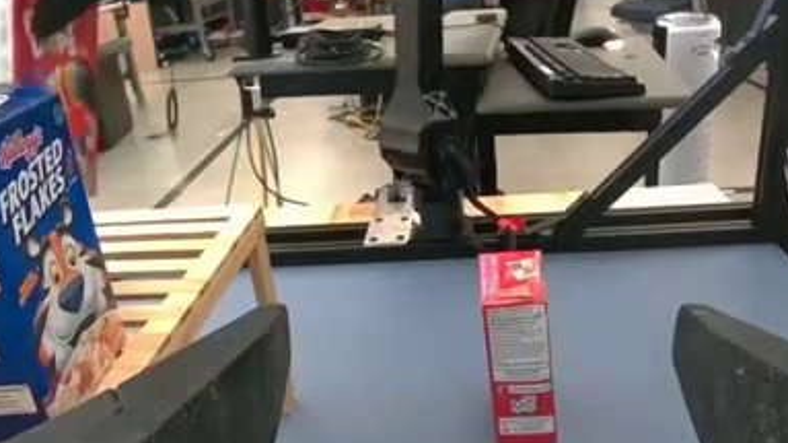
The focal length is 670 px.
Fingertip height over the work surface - 27.7 centimetres
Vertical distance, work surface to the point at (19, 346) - 21.5 centimetres
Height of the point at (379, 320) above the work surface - 0.0 centimetres
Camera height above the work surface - 34.1 centimetres
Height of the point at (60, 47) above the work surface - 28.7 centimetres
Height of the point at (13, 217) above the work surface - 25.7 centimetres
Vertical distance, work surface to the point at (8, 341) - 21.8 centimetres
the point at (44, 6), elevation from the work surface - 31.1 centimetres
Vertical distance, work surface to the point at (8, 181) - 26.9 centimetres
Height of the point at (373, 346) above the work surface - 0.0 centimetres
